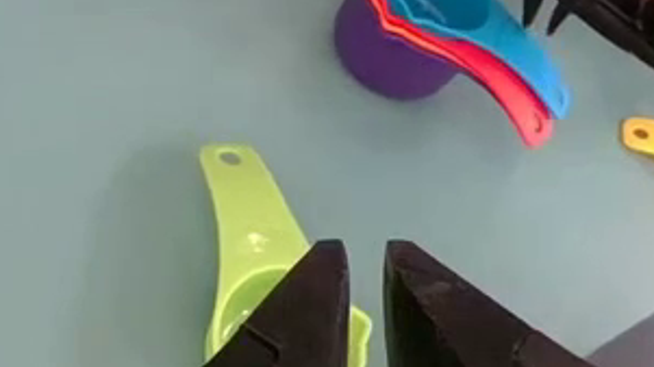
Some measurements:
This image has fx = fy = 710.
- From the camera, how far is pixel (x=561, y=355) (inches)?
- approx. 2.8 in
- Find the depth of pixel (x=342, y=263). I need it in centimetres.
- approx. 9.7 cm
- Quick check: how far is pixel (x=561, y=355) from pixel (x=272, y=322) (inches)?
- approx. 1.2 in
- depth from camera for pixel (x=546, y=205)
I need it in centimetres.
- approx. 44.0 cm
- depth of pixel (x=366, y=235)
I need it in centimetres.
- approx. 37.7 cm
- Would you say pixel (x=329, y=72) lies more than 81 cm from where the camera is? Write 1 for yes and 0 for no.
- 0
